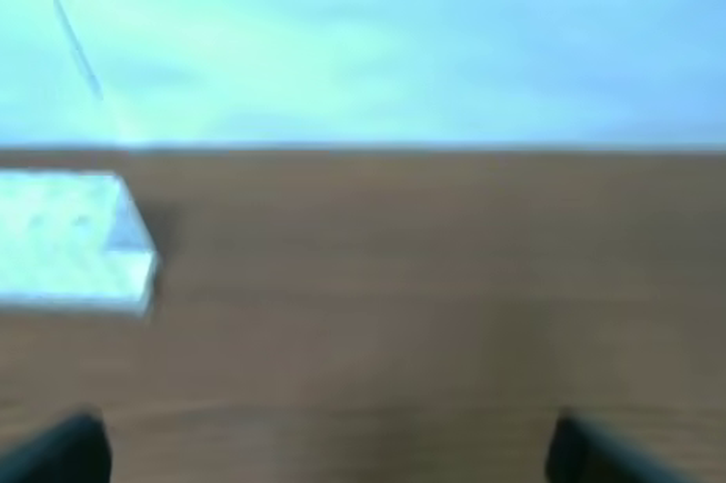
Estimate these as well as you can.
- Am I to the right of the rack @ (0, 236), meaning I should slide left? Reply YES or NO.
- YES.
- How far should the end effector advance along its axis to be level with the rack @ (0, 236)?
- To be level with the rack @ (0, 236), the gripper must still advance 233 millimeters.
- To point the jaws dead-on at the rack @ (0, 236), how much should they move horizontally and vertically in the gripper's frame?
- Aligning the claw with the rack @ (0, 236) in the gripper's own frame takes 218 millimeters to the left and 55 millimeters down.
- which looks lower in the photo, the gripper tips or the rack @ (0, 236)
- The gripper tips are lower in the photo.
